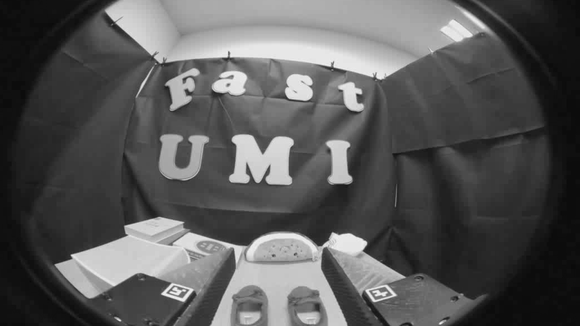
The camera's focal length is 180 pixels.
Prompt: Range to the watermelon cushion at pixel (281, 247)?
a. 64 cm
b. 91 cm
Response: a.

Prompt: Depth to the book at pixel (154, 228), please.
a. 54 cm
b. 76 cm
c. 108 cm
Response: a.

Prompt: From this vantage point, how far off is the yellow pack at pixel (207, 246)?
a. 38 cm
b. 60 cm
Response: b.

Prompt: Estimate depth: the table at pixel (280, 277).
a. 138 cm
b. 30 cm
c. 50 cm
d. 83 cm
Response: c.

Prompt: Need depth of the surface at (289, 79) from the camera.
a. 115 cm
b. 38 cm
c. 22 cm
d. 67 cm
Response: a.

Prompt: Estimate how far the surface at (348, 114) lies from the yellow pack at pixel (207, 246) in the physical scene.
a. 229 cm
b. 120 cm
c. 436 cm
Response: b.

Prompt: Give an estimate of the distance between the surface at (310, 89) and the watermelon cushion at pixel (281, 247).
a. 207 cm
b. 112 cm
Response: b.

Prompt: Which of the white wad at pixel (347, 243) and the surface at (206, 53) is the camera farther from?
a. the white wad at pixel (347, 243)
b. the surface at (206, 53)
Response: b.

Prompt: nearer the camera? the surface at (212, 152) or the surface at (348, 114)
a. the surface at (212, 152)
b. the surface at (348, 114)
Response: a.

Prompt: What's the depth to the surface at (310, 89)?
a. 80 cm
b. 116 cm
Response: b.

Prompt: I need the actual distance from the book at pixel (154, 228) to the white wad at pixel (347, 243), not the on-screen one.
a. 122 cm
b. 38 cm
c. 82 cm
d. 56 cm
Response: c.

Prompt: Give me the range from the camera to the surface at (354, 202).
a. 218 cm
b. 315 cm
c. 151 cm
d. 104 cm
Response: d.

